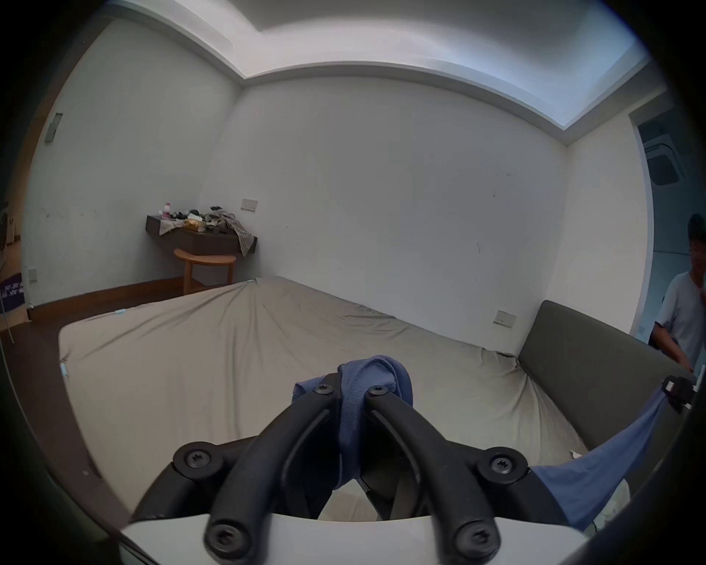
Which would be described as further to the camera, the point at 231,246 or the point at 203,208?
the point at 203,208

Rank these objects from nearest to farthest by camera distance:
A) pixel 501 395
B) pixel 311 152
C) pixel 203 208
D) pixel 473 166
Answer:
pixel 501 395, pixel 473 166, pixel 311 152, pixel 203 208

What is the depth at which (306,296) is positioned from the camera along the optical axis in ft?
4.362

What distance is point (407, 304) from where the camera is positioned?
138.6 cm

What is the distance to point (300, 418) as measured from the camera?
65 mm

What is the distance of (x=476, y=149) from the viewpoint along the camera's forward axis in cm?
112.0

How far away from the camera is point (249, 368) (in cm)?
55.3

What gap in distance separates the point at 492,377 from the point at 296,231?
159.8 centimetres

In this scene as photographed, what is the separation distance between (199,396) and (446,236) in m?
1.456

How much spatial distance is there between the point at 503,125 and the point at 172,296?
325.5cm

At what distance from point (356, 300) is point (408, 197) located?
0.795 meters

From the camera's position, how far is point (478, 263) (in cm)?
123.7

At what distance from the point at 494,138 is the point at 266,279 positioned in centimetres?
199.6

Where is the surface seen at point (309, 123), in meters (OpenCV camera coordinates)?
(-0.359, -1.318, 1.370)

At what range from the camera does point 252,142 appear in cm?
150.7

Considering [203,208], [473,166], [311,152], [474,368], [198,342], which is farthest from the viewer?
[203,208]

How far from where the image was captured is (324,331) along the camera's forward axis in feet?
3.114

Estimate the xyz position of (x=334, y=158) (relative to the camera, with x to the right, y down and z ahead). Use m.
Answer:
(-0.136, -0.925, 1.369)

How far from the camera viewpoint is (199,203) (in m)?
1.728

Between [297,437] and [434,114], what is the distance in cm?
181.7

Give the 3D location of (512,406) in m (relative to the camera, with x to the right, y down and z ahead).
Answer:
(0.694, 0.539, 0.637)

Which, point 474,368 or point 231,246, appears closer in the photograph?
point 474,368

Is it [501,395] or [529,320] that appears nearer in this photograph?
[501,395]
